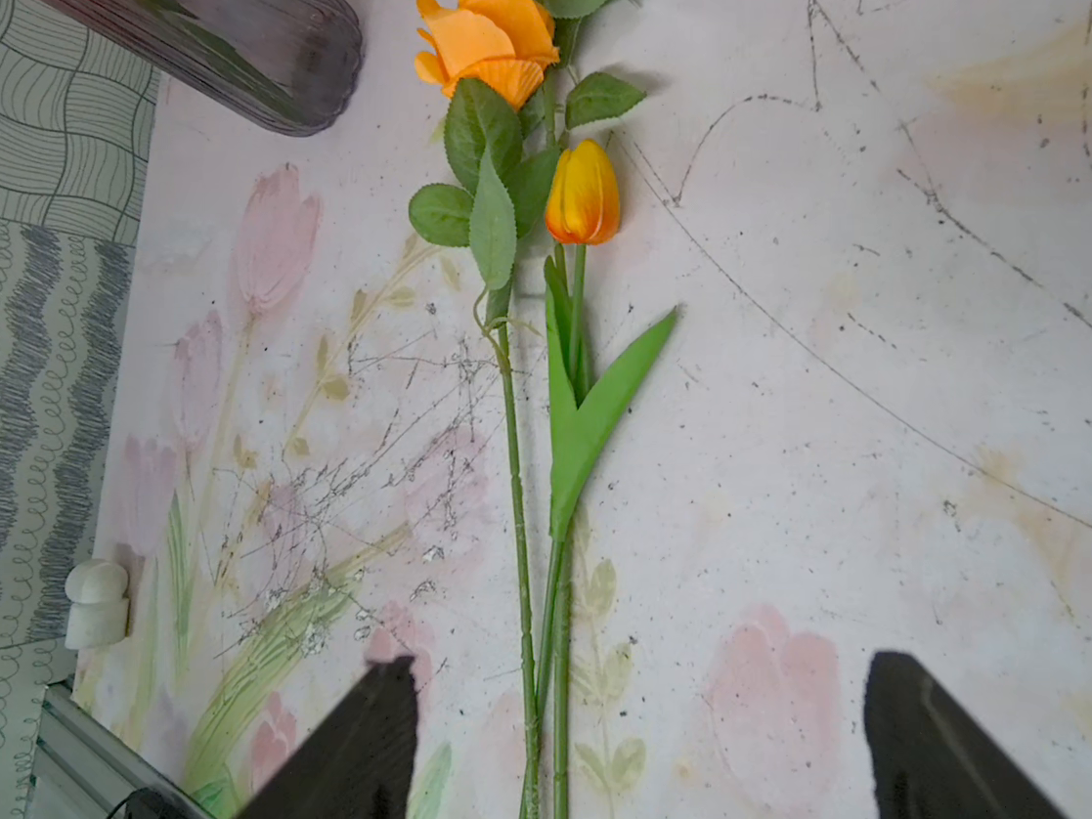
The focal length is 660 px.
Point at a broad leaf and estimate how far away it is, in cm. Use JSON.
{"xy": [600, 97], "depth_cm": 31.5}
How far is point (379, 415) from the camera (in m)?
0.402
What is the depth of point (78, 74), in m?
0.640
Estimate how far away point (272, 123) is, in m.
0.460
